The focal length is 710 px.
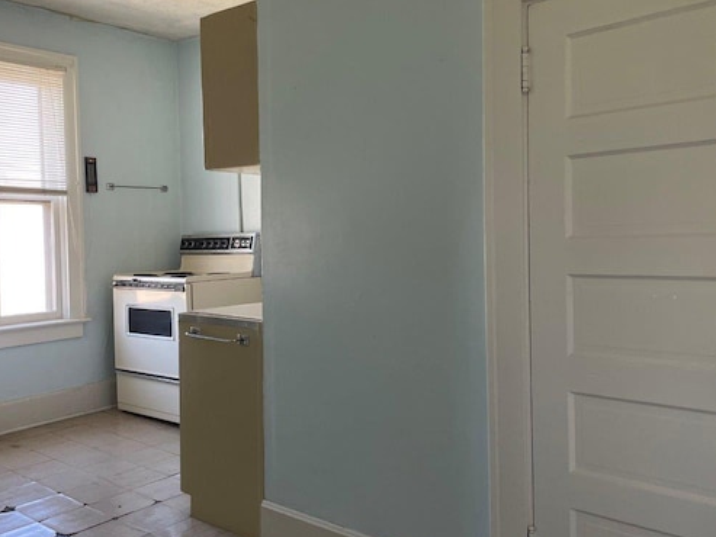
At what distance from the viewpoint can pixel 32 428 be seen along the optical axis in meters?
4.50

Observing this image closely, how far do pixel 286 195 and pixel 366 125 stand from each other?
450 mm

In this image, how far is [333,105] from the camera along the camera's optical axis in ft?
8.25

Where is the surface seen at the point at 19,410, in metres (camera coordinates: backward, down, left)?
(-4.45, 0.91, 2.19)

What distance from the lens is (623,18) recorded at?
1861 millimetres

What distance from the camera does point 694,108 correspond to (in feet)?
5.80

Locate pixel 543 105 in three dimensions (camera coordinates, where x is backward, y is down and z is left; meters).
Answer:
(-1.99, -0.45, -0.51)

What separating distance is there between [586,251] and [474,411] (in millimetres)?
599

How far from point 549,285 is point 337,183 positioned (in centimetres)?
86

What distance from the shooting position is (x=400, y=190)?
2.34 m

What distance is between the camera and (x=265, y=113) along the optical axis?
2.74m

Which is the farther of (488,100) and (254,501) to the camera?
(254,501)

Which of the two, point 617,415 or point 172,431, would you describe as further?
point 172,431

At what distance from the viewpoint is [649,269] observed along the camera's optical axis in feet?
6.07

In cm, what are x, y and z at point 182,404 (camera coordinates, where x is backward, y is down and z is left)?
(-316, 62, 80)

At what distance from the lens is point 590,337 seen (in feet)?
6.43

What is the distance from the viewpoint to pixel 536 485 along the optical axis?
206cm

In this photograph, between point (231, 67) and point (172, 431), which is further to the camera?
point (172, 431)

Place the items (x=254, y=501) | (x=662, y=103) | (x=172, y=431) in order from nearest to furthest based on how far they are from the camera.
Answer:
1. (x=662, y=103)
2. (x=254, y=501)
3. (x=172, y=431)

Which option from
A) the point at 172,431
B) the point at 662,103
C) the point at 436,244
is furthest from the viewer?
the point at 172,431

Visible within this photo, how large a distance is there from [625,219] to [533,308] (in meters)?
0.35

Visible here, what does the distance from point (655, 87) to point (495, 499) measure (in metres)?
1.23

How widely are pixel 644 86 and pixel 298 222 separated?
1.28 metres
